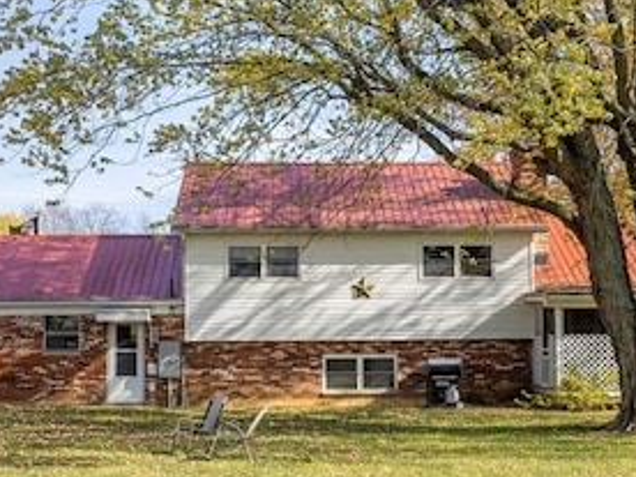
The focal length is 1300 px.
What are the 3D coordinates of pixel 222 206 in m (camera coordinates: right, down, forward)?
(-2.30, -0.78, 31.56)

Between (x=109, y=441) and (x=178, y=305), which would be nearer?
(x=109, y=441)

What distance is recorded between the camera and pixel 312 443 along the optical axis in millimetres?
19230

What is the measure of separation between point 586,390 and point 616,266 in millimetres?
8012

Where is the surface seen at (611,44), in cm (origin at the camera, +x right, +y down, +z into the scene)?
(448, -295, 1963)

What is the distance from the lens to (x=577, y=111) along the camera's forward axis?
1653 cm

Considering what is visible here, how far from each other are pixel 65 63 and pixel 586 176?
8.12m

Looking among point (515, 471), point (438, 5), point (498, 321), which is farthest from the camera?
point (498, 321)

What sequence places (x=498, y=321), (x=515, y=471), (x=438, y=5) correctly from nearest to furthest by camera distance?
(x=515, y=471) → (x=438, y=5) → (x=498, y=321)

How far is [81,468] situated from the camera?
1582 cm

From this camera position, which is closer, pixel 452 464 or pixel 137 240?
pixel 452 464

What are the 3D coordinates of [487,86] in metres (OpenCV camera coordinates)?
(2.49, -2.24, 19.00)

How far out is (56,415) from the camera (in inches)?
1038

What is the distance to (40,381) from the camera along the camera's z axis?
32.0m

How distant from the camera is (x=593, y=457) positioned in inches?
649

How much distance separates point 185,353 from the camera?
103 feet

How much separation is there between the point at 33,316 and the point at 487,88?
16698 millimetres

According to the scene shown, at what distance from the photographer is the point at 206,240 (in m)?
31.4

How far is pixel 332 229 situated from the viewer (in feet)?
102

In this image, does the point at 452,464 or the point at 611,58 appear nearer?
the point at 452,464

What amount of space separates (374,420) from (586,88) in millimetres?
10792

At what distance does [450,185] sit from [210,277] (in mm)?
6659

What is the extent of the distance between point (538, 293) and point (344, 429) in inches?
366
